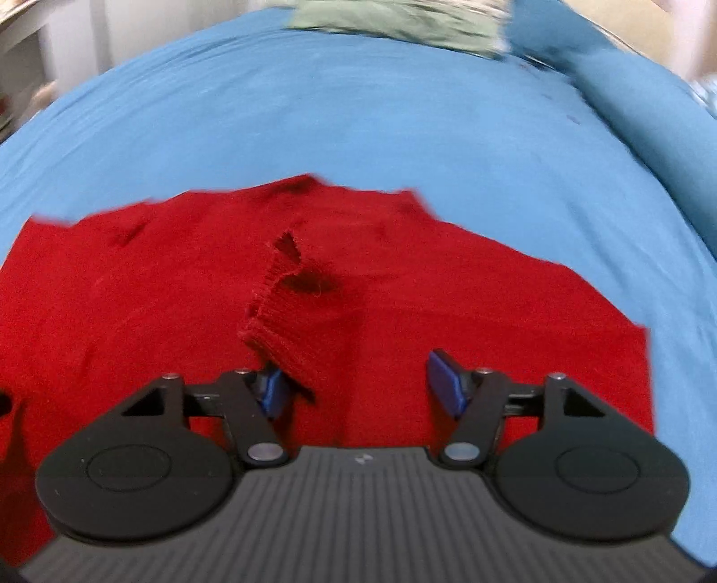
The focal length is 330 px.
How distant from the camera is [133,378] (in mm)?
131

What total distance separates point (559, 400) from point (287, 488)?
0.227ft

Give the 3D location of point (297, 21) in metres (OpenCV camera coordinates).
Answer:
(-0.187, -0.793, 0.730)

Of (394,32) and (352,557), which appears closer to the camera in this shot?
(352,557)

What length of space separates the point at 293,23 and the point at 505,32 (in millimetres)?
758

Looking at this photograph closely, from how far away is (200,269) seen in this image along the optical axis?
18.0 centimetres

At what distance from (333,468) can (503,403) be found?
0.155 feet

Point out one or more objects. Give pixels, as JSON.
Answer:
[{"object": "ribbed cuff", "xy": [287, 332]}, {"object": "sweater", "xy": [448, 305]}]

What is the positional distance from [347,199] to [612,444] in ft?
0.709

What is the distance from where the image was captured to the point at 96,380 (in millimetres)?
126

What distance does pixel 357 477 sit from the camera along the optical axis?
0.170 feet

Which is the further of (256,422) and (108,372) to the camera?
(108,372)

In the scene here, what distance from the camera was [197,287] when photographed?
0.170 metres

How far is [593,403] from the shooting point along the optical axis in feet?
0.225

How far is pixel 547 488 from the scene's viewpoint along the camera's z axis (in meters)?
0.043

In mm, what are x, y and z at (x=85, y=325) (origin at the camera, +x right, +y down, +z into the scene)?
(-164, 22, 145)

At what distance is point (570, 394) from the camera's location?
0.251 ft
